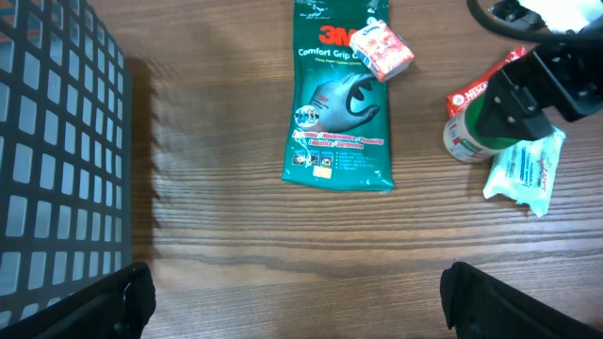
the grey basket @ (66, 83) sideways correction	21 centimetres to the left
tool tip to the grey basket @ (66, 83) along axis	20 centimetres
